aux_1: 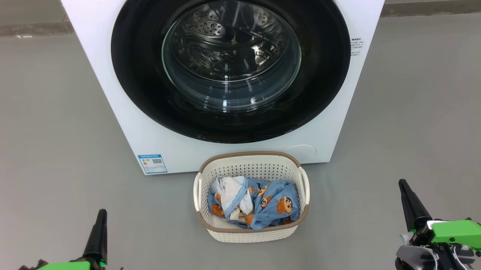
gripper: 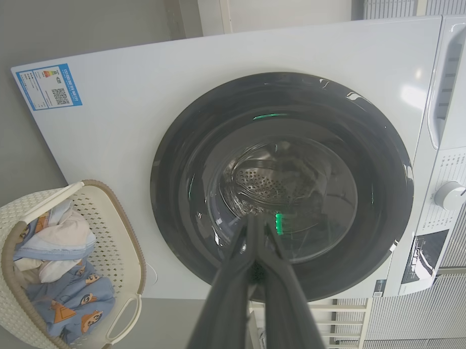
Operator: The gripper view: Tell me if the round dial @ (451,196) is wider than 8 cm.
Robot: no
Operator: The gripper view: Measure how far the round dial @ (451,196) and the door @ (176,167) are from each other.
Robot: roughly 50.5 cm
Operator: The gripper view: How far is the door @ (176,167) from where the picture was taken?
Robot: roughly 43.9 cm
